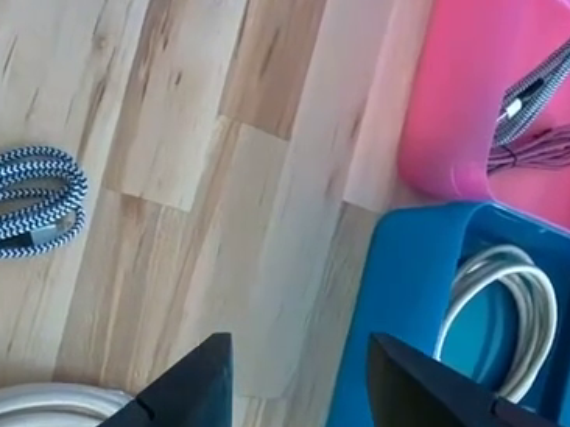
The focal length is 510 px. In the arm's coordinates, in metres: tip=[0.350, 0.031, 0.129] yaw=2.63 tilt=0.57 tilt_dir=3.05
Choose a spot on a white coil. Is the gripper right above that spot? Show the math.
White coil: at (505, 321)
Spot straight below the gripper: (125, 268)
Error right in the picture ≈ 0.294 m
Error up in the picture ≈ -0.062 m
Picture right, in the arm's axes = (cos(yaw), sin(yaw)) = (cos(2.63), sin(2.63)) = (-0.872, 0.490)
Picture up, in the arm's axes = (-sin(yaw), cos(yaw)) = (-0.490, -0.872)
Move = error right × picture right + error up × picture up = 0.294 × (-0.872, 0.490) + (-0.062) × (-0.490, -0.872) = (-0.226, 0.198) m
Target = tip + move = (0.350, 0.031) + (-0.226, 0.198) = (0.124, 0.229) m
Distance to move = √((-0.226)² + 0.198²) = 0.300 m
Lined up (within 0.02 m)? 0.300 ≥ 0.02, so no
